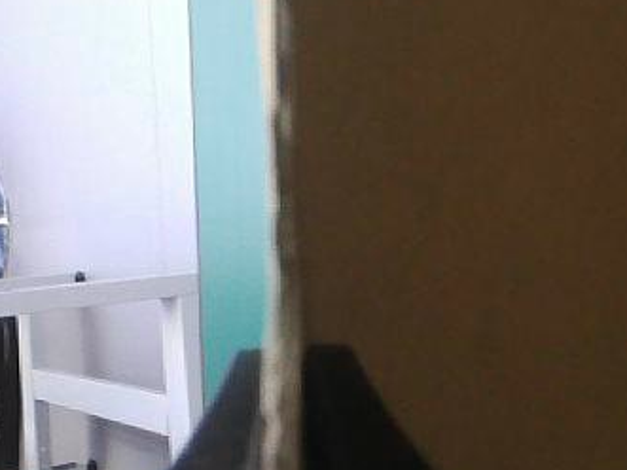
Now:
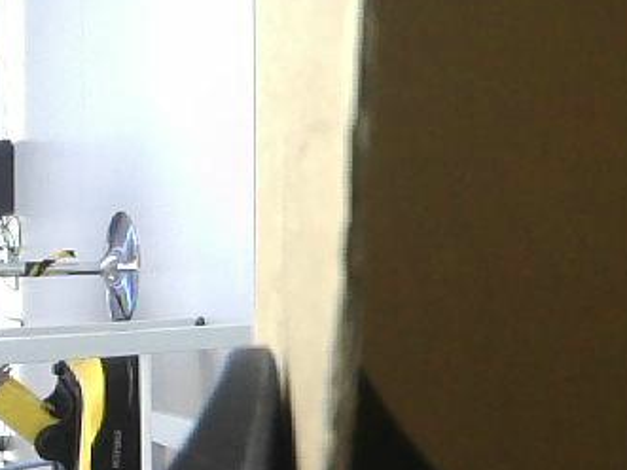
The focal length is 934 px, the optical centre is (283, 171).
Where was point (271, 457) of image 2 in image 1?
on the gripper
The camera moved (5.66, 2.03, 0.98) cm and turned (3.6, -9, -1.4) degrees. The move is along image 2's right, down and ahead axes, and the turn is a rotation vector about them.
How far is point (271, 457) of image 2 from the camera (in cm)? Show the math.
Match in image 1: it moves with the camera, so can't triangulate
Depth by eye ≈ 9.1 cm
